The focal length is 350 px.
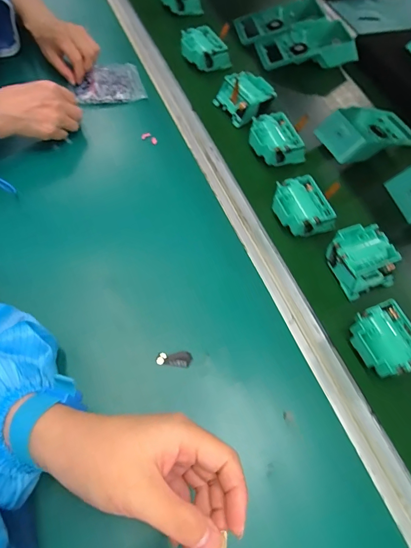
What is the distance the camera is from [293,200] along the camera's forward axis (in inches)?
18.78

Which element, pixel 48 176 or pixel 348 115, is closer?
pixel 48 176

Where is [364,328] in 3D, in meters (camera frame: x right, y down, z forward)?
(0.179, 0.061, 0.393)

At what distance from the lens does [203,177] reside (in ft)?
1.695

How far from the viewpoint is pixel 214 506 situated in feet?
0.777

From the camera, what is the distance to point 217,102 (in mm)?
608

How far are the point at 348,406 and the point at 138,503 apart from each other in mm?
260

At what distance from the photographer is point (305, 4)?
2.482 ft

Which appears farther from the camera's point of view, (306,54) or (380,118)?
(306,54)

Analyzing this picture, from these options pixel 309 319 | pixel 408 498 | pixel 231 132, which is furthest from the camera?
pixel 231 132

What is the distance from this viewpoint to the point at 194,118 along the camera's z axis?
585mm

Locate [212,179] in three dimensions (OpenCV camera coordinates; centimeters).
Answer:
(1.0, -14.0, 52.0)

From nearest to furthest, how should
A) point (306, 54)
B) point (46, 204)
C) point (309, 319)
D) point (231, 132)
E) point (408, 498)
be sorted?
point (408, 498)
point (309, 319)
point (46, 204)
point (231, 132)
point (306, 54)

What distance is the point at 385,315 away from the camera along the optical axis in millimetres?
402

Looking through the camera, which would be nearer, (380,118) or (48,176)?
(48,176)

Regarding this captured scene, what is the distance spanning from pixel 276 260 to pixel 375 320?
141 mm

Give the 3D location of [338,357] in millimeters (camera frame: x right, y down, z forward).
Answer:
(154, 98, 406)

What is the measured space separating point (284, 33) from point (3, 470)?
84.1 centimetres

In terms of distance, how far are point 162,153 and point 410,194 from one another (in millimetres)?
366

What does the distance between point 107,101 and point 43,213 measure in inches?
9.09

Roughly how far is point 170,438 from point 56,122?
44.4cm

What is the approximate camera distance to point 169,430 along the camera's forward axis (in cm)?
23.5

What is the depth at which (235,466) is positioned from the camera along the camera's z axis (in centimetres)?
23.5
